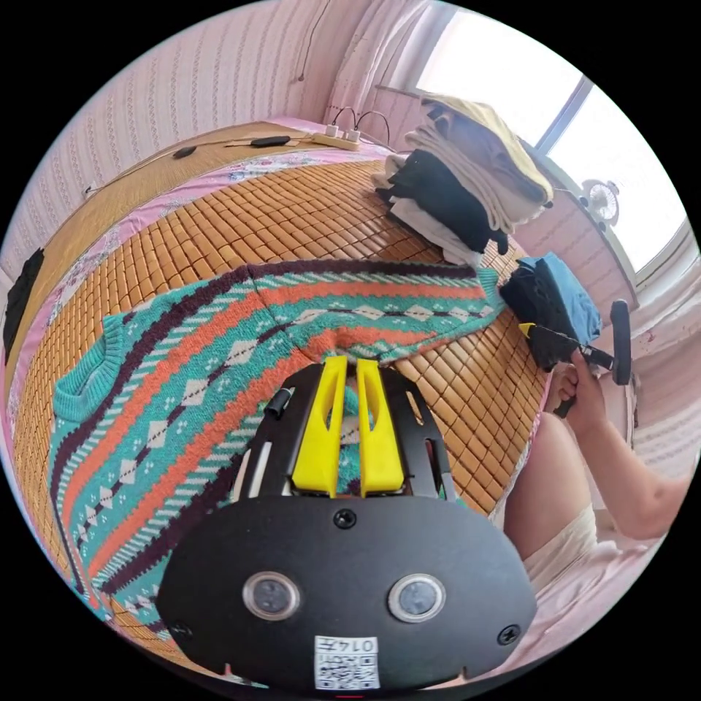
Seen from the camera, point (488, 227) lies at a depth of 12.0 inches.
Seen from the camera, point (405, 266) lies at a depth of 13.6 inches.
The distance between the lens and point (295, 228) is 13.4 inches.
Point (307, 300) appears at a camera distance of 10.4 inches.
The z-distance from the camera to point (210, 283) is 9.2 inches.
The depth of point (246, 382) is 8.1 inches.
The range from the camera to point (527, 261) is 13.7 inches.
